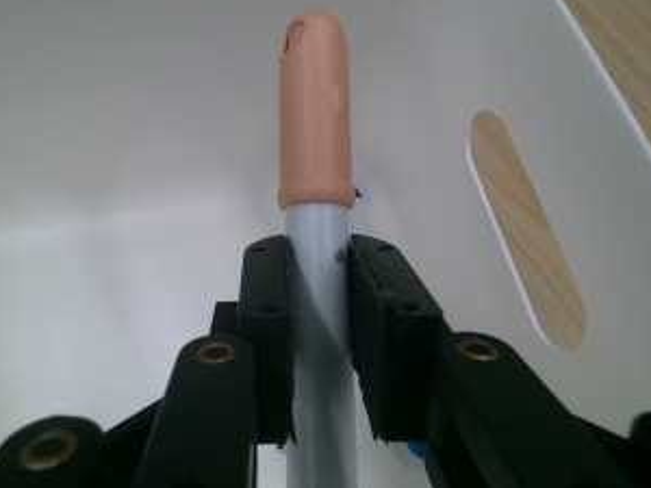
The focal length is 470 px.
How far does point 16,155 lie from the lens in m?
0.190

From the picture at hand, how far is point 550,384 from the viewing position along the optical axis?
6.10 inches

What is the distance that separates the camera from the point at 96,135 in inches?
7.65

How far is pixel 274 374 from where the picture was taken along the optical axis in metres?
0.071

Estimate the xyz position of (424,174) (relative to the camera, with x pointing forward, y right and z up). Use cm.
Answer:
(20.9, 4.2, 3.0)

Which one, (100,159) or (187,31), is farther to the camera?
(100,159)

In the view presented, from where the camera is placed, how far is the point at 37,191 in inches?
8.33

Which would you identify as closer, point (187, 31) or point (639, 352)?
point (639, 352)

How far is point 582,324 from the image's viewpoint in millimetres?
263

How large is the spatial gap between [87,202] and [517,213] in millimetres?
233

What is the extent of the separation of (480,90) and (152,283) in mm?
167

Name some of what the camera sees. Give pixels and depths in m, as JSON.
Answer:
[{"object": "peach cap", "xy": [313, 111], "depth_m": 0.091}]

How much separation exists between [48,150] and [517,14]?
0.185 m

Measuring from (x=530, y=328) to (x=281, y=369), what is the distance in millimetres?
116

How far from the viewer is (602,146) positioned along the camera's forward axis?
0.409 feet

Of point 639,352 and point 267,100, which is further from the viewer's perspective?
point 267,100

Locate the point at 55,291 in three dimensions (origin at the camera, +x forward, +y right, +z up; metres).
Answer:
(0.217, -0.132, -0.023)

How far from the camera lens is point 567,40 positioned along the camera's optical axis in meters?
0.129
